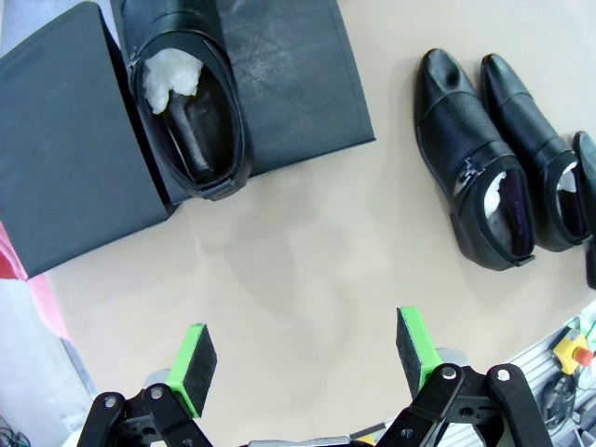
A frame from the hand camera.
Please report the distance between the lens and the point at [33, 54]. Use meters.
It's about 0.237 meters away.
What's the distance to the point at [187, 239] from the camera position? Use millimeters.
383 millimeters from the camera.
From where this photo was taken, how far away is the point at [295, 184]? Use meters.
Maybe 0.384 meters.
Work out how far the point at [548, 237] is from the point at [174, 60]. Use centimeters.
I'd say 45.2 centimeters.
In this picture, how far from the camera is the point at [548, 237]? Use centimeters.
Looks like 34.9 centimeters.
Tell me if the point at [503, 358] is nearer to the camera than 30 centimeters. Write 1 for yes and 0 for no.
0
